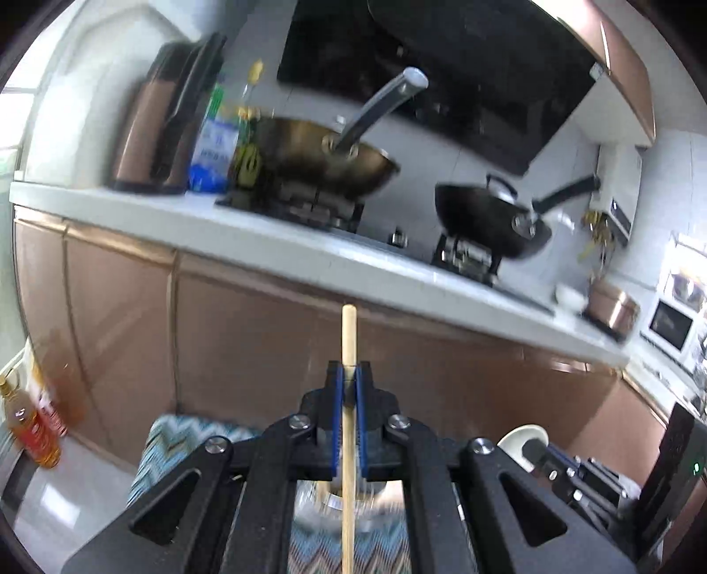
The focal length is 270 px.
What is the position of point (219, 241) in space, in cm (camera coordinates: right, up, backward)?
(-15.0, 6.4, -28.2)

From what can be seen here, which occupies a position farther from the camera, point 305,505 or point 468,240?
point 468,240

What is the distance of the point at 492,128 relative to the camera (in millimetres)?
662

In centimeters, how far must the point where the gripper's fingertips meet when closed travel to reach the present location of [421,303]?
22.3

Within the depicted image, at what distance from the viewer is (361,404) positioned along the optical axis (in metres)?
0.092

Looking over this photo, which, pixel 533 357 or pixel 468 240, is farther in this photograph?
pixel 468 240

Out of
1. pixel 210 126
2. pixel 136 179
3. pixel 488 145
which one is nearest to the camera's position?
pixel 136 179

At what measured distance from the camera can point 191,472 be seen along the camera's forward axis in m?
0.054

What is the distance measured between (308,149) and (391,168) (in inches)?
6.72

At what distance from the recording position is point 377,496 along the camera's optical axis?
10.04 inches

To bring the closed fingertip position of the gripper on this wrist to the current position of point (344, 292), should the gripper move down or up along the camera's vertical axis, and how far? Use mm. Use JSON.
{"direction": "up", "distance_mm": 40}

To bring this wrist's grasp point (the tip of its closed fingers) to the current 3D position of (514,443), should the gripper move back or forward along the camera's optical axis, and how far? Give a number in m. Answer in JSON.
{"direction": "forward", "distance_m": 0.027}

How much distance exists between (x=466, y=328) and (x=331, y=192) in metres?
0.371

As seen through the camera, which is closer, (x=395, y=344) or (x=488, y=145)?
(x=395, y=344)

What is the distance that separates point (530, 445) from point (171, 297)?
42.5cm

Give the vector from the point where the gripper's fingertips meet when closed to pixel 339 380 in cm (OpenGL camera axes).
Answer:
(-0.4, 0.1, 2.4)

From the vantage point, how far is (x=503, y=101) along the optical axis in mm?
560

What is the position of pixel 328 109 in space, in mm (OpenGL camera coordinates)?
(-67, 594, -709)

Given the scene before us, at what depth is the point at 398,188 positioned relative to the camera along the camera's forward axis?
0.831 metres

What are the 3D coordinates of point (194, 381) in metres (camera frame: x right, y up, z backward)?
(-0.245, -0.132, -0.363)

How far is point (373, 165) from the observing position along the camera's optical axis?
45.9cm

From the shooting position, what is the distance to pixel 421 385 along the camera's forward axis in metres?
0.399

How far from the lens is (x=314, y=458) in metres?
0.068

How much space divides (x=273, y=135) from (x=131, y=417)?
638 mm

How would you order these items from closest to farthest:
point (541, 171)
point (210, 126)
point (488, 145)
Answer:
point (210, 126) < point (488, 145) < point (541, 171)

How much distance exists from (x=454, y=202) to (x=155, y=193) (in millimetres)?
567

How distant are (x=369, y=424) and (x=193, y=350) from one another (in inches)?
13.83
